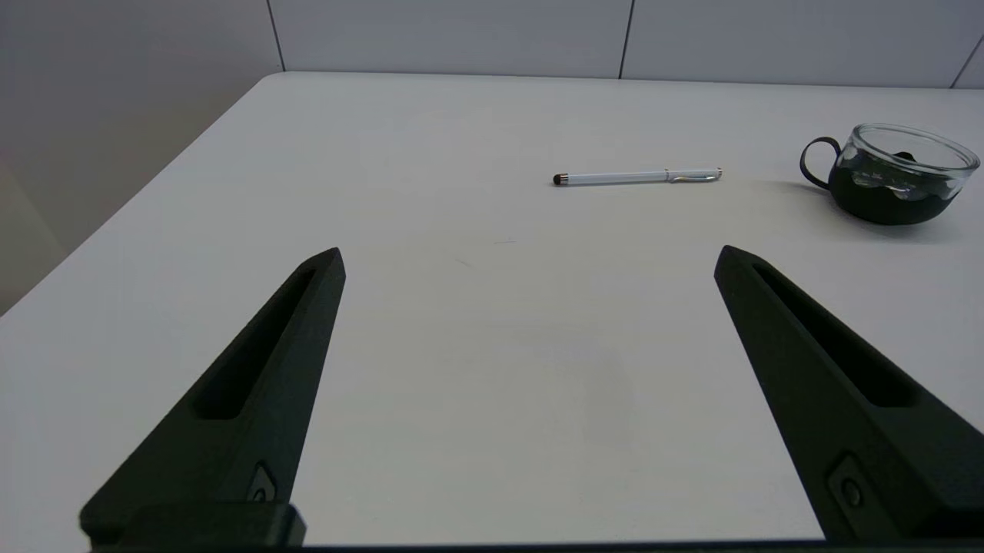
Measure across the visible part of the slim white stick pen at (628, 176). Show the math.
Physical size ~ 14.0 cm
Endpoints: (553, 179), (721, 174)
Size in pixels = sqrt((721 - 553)**2 + (179 - 174)**2) = 168 px
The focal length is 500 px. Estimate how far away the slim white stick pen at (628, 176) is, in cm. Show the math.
Distance = focal length * physical size / size in pixels = 500 * 14.0 / 168 = 41.7 cm
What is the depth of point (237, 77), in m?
0.591
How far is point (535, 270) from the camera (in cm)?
30.8
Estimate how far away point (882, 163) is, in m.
0.331
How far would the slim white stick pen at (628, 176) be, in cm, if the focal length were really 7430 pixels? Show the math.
Distance = focal length * physical size / size in pixels = 7430 * 14.0 / 168 = 619.2 cm
